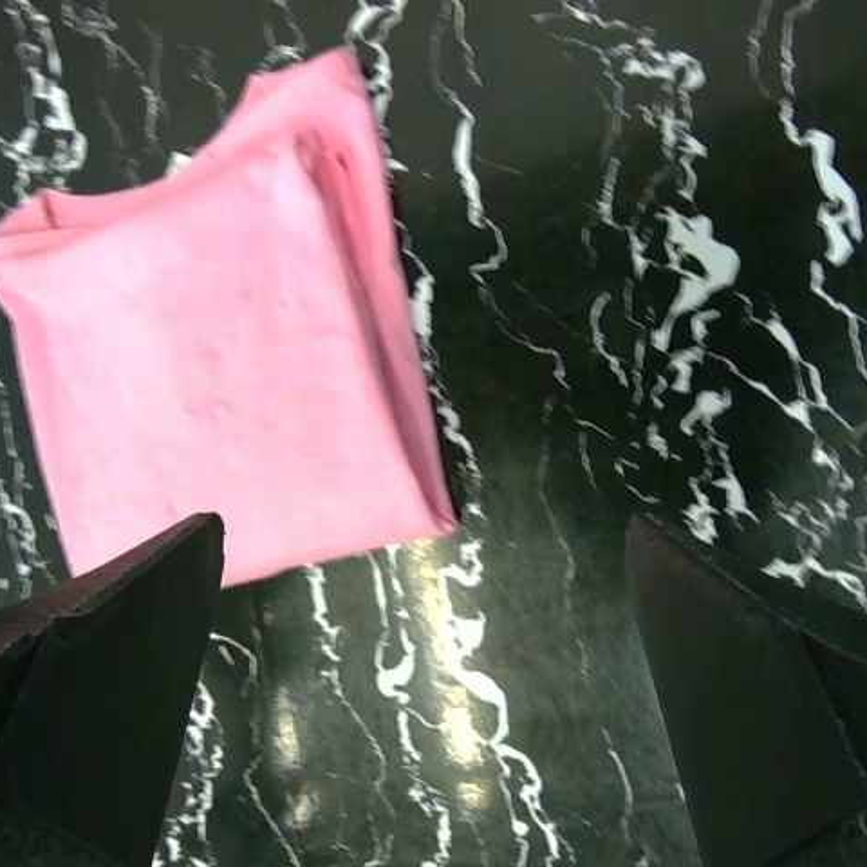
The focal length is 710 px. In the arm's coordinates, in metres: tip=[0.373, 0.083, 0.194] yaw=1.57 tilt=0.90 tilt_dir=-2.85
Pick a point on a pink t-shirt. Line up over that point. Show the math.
Pink t-shirt: at (212, 315)
Spot straight below the gripper: (565, 474)
Gap right in the image ≈ -0.161 m
Gap up in the image ≈ 0.076 m
Image right, in the arm's axes = (cos(yaw), sin(yaw)) = (cos(1.57), sin(1.57)) = (0.001, 1.000)
Image up, in the arm's axes = (-sin(yaw), cos(yaw)) = (-1.000, 0.001)
Move = gap right · image right + gap up · image up = -0.161 · (0.001, 1.000) + 0.076 · (-1.000, 0.001) = (-0.076, -0.161) m
Goal = tip + move = (0.373, 0.083) + (-0.076, -0.161) = (0.297, -0.078) m
Length of the move = √((-0.076)² + (-0.161)²) = 0.178 m
Lined up before moving (within 0.02 m)? 0.178 ≥ 0.02, so no
